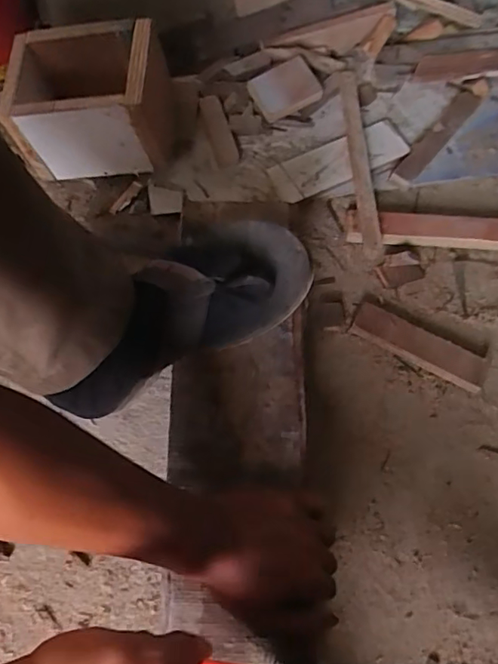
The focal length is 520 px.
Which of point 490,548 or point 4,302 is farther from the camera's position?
point 490,548

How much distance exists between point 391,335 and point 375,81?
35.9 cm

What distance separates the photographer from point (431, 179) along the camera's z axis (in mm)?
654

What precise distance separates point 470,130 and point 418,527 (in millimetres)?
497

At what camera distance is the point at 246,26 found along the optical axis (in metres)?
0.69

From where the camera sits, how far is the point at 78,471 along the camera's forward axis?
255 millimetres

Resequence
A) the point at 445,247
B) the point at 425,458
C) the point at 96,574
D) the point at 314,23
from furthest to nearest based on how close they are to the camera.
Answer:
1. the point at 314,23
2. the point at 445,247
3. the point at 425,458
4. the point at 96,574

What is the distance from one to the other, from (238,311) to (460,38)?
1.927 feet

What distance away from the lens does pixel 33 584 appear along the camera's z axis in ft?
1.55

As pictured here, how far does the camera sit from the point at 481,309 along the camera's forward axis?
1.940 ft

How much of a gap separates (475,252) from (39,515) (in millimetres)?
559

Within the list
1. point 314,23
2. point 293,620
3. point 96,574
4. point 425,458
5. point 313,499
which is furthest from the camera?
point 314,23

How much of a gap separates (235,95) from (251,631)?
1.935 ft

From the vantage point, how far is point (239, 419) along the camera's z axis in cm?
44.6

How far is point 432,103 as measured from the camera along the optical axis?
698 mm

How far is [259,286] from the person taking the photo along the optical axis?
0.41 m

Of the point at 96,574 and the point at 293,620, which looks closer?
the point at 293,620

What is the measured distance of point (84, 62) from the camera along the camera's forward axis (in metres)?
0.59

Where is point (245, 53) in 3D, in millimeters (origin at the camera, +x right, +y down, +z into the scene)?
(-5, -371, 701)

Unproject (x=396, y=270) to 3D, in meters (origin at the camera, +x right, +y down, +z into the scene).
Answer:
(0.170, -0.071, 0.603)

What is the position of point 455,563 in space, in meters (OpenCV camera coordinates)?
(0.195, 0.219, 0.490)

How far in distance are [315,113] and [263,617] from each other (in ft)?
1.93

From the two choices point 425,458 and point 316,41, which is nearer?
point 425,458
